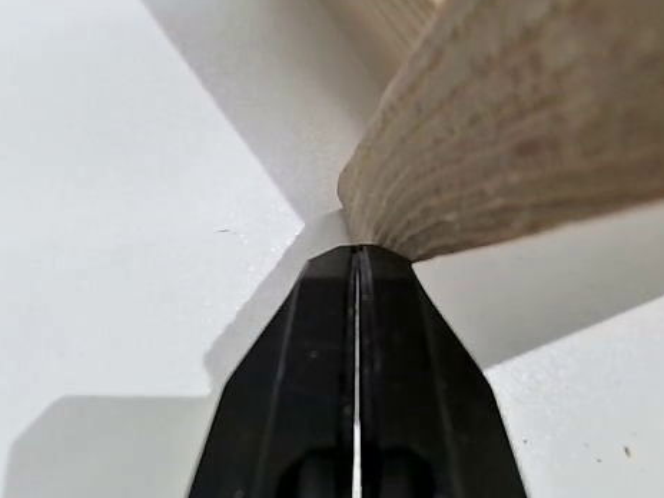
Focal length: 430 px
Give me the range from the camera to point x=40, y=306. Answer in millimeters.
103 millimeters
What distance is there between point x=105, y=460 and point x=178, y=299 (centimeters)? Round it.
4 centimeters
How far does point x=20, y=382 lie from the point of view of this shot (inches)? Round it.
4 inches
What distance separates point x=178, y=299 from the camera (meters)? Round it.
0.10 meters
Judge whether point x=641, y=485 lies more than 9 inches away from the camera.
No
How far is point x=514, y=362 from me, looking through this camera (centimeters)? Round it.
10 centimeters
